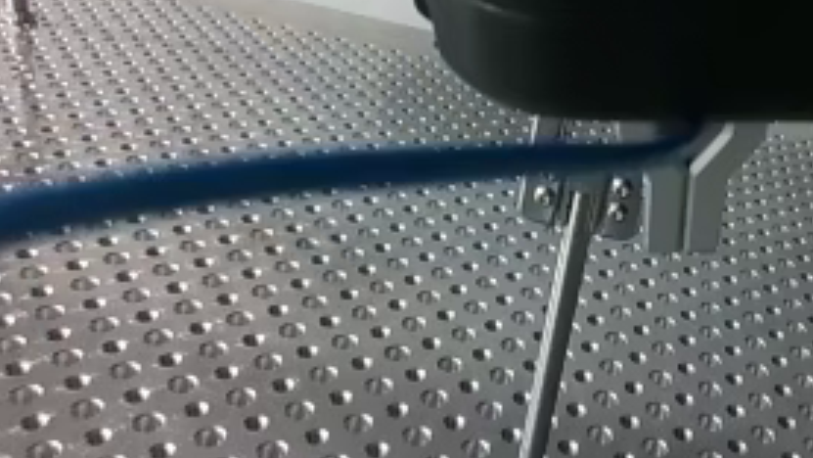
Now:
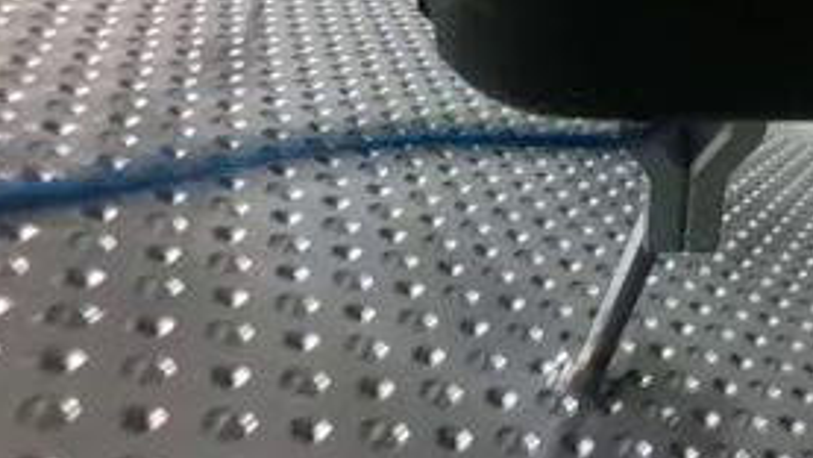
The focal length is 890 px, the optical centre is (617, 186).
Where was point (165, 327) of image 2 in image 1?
out of view
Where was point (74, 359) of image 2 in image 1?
out of view
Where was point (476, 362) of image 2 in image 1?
out of view
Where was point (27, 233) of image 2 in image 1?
out of view
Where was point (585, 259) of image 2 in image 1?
[487, 337]
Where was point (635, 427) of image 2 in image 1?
out of view
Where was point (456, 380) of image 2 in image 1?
out of view
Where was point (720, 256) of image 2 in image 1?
[587, 275]
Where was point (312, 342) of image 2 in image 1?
out of view
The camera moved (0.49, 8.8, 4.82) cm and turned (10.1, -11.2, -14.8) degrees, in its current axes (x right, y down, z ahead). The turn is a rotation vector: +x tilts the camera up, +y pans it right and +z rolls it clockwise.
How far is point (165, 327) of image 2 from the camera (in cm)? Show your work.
Same point in image 1: out of view, so can't triangulate
Depth ≈ 18.0 cm
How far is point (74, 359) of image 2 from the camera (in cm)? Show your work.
Same point in image 1: out of view, so can't triangulate
Depth ≈ 16.2 cm
